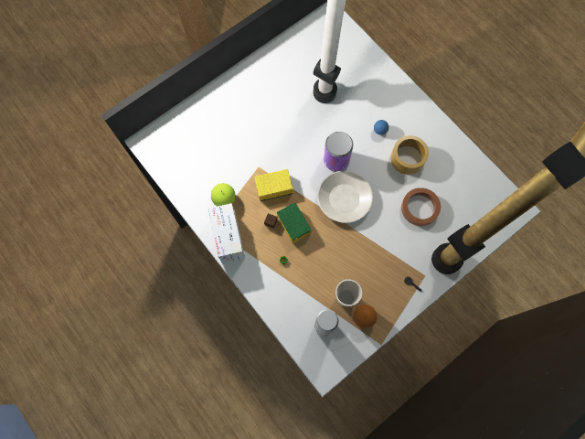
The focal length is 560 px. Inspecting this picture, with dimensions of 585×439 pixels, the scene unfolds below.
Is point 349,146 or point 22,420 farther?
point 22,420

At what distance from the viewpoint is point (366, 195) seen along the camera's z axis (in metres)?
1.525

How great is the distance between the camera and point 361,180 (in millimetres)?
1534

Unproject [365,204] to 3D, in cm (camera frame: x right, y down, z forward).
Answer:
(19.8, -4.1, 152.0)

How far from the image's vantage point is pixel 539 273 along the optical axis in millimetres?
2373

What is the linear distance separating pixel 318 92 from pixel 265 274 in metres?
0.543

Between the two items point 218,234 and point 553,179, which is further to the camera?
point 218,234

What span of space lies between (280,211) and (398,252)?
0.335m

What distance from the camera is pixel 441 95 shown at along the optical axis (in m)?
2.623

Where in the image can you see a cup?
(348,293)

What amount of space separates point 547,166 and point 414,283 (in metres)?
0.535

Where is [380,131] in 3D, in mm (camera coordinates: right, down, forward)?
(247, -247, 1561)

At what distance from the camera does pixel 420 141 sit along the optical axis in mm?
1536

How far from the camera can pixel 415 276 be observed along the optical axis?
4.835ft

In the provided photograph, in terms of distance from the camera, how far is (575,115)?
2.588 m

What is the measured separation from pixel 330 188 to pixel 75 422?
1475 mm

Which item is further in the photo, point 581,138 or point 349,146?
point 349,146

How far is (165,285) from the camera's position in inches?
93.25

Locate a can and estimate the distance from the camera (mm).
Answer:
[337,151], 1461 mm
